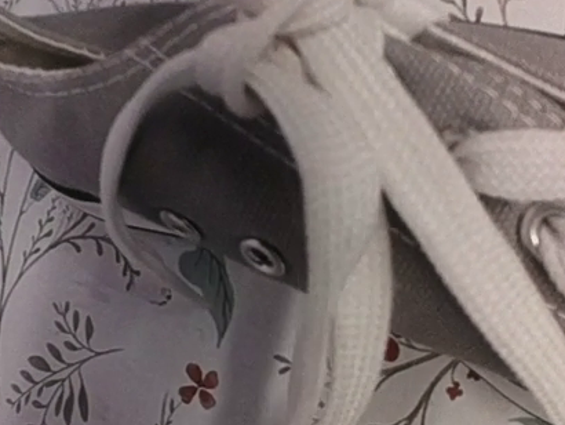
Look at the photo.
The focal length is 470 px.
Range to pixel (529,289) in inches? It's roughly 2.2 inches from the lens.
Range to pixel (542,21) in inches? It's roughly 4.6 inches from the lens.
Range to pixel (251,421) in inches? It's roughly 4.4 inches from the lens.
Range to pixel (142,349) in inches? It's roughly 5.0 inches from the lens.
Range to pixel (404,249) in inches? It's roughly 2.4 inches from the lens.
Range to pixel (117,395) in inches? It's roughly 5.0 inches from the lens.
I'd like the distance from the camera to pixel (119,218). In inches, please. Depth: 3.5 inches.
